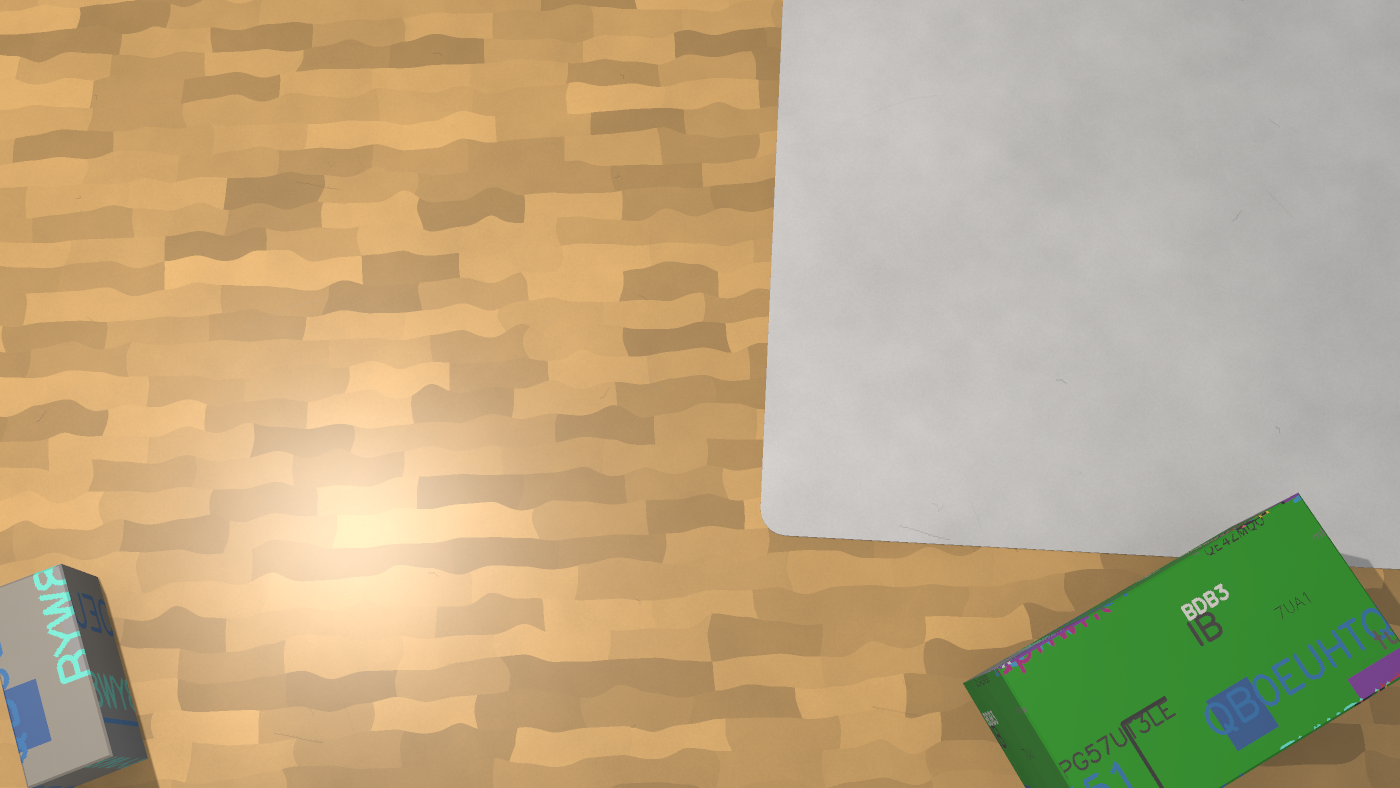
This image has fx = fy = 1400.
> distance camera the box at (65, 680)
Looking through the camera, the box at (65, 680) is about 50.7 cm away.
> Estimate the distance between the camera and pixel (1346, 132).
The distance from the camera to pixel (1346, 132) comes out to 60.4 cm.
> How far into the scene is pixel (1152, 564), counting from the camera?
From the look of it, pixel (1152, 564) is 55.3 cm from the camera.
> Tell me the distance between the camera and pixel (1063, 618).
The estimated depth of pixel (1063, 618) from the camera is 54.7 cm.
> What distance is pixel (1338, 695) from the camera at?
The distance from the camera to pixel (1338, 695) comes out to 47.3 cm.
